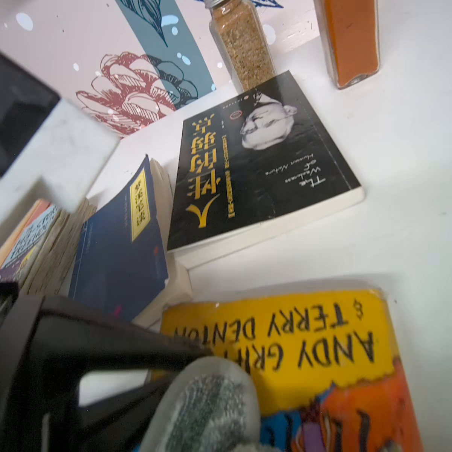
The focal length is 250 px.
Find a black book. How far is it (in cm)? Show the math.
Location: (266, 176)
Edges: (173, 208), (328, 134)
Size in pixels = sqrt((328 - 173)^2 + (208 - 134)^2) = 172 px
Actual size: about 14.1 cm
Depth = focal length * actual size / size in pixels = 250 * 14.1 / 172 = 20.5 cm
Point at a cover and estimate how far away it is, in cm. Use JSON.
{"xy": [120, 275], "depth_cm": 19.9}
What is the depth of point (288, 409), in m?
0.103
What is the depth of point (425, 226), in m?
0.137
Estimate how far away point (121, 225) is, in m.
0.241
